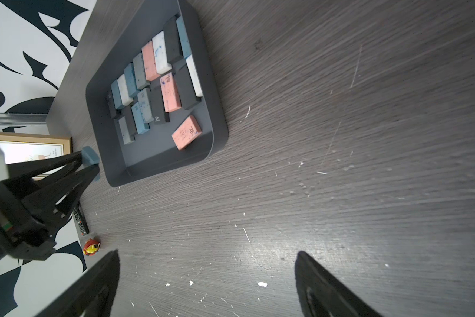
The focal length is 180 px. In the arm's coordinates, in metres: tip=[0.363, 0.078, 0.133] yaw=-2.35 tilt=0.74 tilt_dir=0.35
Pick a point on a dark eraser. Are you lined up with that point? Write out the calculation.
Dark eraser: at (189, 100)
Spot straight below the gripper: (287, 192)
Gap right in the picture ≈ -0.124 m
Gap up in the picture ≈ 0.090 m
Picture right, in the arm's axes = (cos(yaw), sin(yaw)) = (cos(-2.35), sin(-2.35)) = (-0.703, -0.711)
Picture up, in the arm's axes = (-sin(yaw), cos(yaw)) = (0.711, -0.703)
Move = gap right × picture right + gap up × picture up = -0.124 × (-0.703, -0.711) + 0.090 × (0.711, -0.703) = (0.151, 0.025) m
Goal = tip + move = (0.363, 0.078) + (0.151, 0.025) = (0.514, 0.103) m
Distance to move = √(0.151² + 0.025²) = 0.153 m
Lined up (within 0.02 m)? 0.153 ≥ 0.02, so no
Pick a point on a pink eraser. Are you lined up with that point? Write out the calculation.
Pink eraser: at (187, 132)
Spot straight below the gripper: (287, 192)
Gap right in the picture ≈ -0.129 m
Gap up in the picture ≈ 0.052 m
Picture right, in the arm's axes = (cos(yaw), sin(yaw)) = (cos(-2.35), sin(-2.35)) = (-0.703, -0.711)
Picture up, in the arm's axes = (-sin(yaw), cos(yaw)) = (0.711, -0.703)
Move = gap right × picture right + gap up × picture up = -0.129 × (-0.703, -0.711) + 0.052 × (0.711, -0.703) = (0.128, 0.055) m
Goal = tip + move = (0.363, 0.078) + (0.128, 0.055) = (0.491, 0.133) m
Distance to move = √(0.128² + 0.055²) = 0.139 m
Lined up (within 0.02 m)? 0.139 ≥ 0.02, so no
